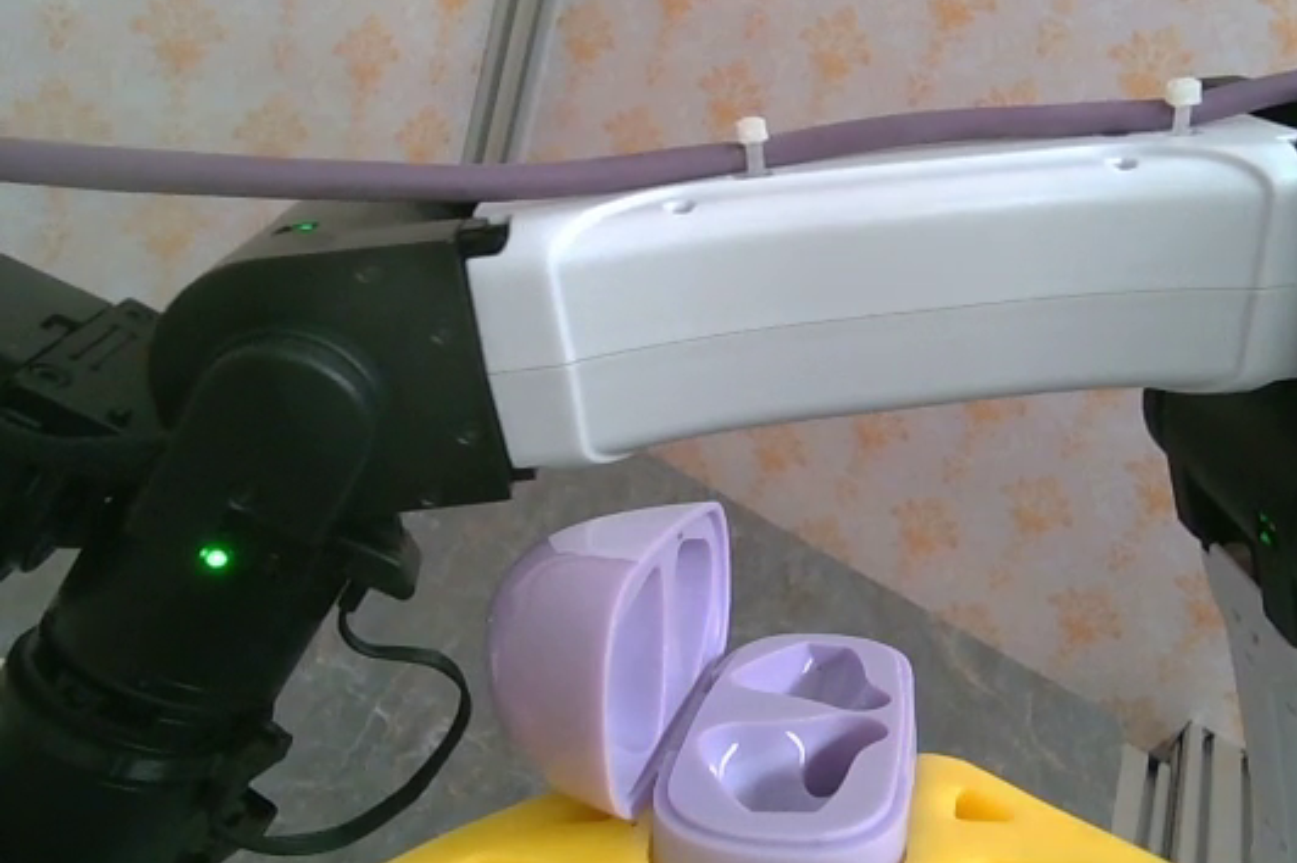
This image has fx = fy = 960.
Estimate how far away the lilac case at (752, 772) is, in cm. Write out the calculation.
True size ≈ 2.9 cm
Opposite edges: (546, 776), (912, 770)
Size in the image = √((912 - 546)² + (776 - 770)²) = 366 px
Depth = focal length · true size / size in the image = 960 · 2.9 / 366 = 7.6 cm
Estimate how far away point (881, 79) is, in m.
0.704
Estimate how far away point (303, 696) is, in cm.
46.2
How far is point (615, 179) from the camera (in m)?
0.205
